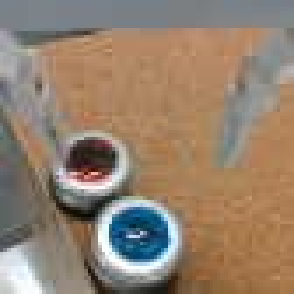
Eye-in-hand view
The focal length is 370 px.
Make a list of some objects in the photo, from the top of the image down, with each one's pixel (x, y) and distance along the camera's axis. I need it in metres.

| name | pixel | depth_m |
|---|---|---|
| silver jar with red top | [99, 166] | 0.289 |
| silver jar with blue top | [134, 246] | 0.247 |
| beige cardboard panel | [57, 253] | 0.412 |

